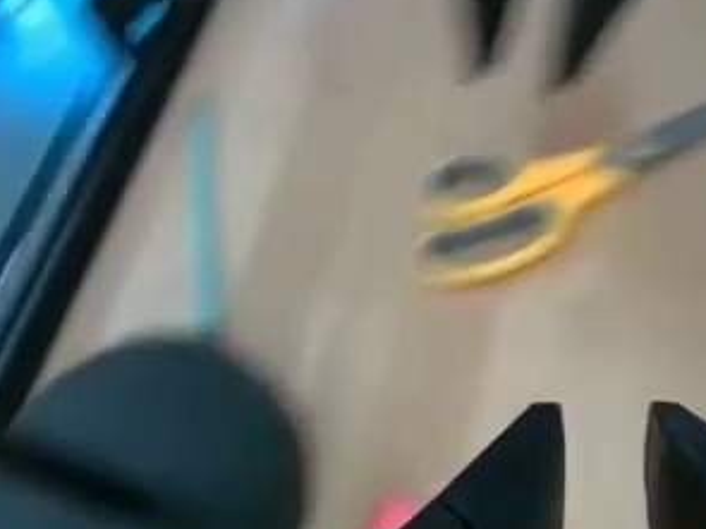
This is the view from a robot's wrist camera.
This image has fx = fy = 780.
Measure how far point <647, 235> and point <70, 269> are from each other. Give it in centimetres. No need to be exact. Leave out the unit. 30
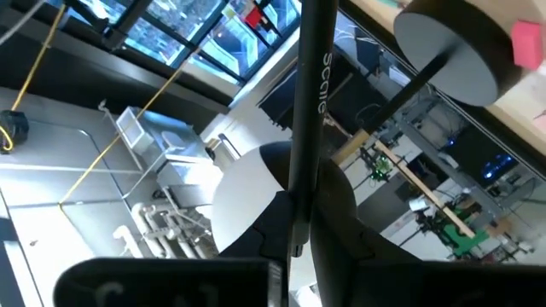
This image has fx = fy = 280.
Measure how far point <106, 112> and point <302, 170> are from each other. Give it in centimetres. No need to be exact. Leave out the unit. 414
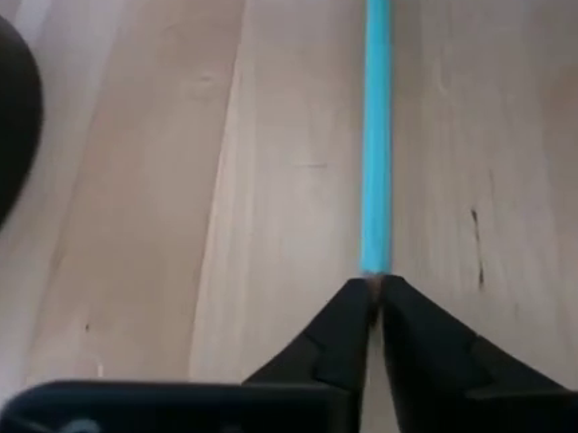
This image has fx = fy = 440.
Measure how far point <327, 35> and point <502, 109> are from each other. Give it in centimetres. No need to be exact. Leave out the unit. 5
